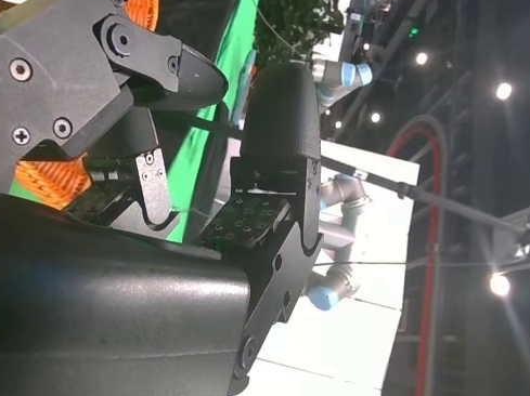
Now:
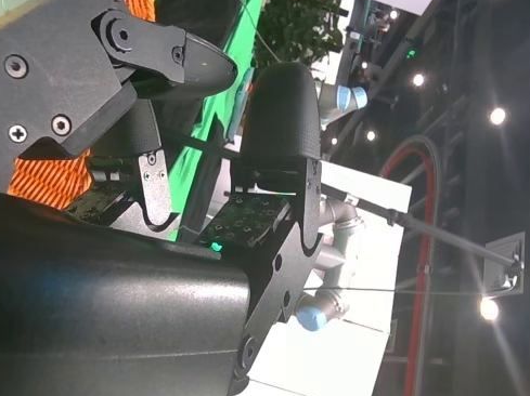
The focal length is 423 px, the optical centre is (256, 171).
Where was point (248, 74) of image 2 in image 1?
[250, 56]
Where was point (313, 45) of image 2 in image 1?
[314, 28]
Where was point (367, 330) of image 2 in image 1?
[379, 308]
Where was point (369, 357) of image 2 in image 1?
[381, 335]
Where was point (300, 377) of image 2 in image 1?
[314, 356]
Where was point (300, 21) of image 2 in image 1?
[300, 3]
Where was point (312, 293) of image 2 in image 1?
[324, 272]
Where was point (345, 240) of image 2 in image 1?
[354, 219]
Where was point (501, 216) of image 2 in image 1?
[509, 192]
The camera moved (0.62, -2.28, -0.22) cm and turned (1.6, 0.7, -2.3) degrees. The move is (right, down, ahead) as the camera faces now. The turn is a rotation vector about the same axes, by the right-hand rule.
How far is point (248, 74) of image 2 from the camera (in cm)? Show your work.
In image 1: (250, 56)
Lens distortion: small
Corrected for the turn = (250, 56) rotated by (-1.6, -0.7, 2.3) degrees = (249, 68)
Parallax in y = 68 - 74 = -6 px, too small to triangulate
Depth ≈ 173.5 cm
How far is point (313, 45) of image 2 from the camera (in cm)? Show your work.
In image 1: (314, 28)
Lens distortion: small
Corrected for the turn = (314, 28) rotated by (-1.6, -0.7, 2.3) degrees = (314, 44)
Parallax in x = 314 - 313 = 1 px, too small to triangulate
Depth ≈ 415.1 cm
